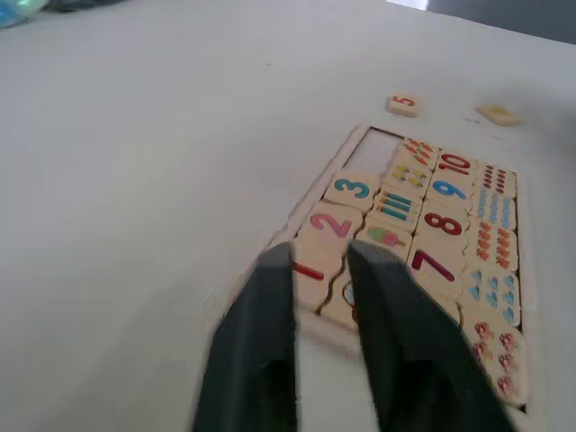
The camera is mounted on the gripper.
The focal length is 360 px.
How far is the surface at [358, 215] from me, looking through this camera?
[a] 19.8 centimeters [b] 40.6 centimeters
[a] 19.8 centimeters
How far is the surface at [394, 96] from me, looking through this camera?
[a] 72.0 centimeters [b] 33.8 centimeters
[b] 33.8 centimeters
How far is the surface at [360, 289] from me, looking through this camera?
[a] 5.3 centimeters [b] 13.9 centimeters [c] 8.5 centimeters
[c] 8.5 centimeters
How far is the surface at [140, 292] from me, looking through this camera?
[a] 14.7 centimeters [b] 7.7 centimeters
[a] 14.7 centimeters
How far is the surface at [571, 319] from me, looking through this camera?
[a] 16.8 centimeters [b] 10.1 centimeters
[a] 16.8 centimeters
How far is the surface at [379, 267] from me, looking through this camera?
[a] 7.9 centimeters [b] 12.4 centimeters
[a] 7.9 centimeters
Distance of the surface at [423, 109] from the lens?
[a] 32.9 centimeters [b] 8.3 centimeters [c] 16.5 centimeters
[a] 32.9 centimeters
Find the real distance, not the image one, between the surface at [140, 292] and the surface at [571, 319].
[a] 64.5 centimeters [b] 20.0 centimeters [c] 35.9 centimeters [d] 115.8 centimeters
[b] 20.0 centimeters
